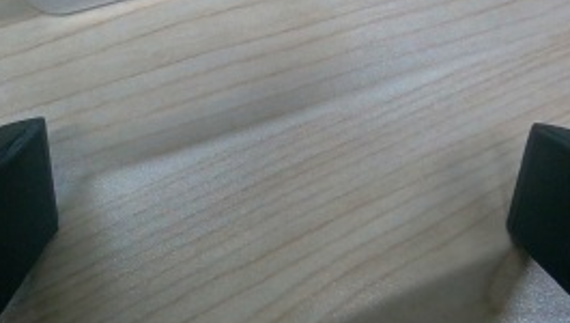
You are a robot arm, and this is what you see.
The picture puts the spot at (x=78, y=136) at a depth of 0.103 m.
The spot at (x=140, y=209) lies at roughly 0.099 m from the camera.
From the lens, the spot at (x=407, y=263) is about 0.101 m away.
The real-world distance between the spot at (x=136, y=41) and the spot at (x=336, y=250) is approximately 0.069 m.
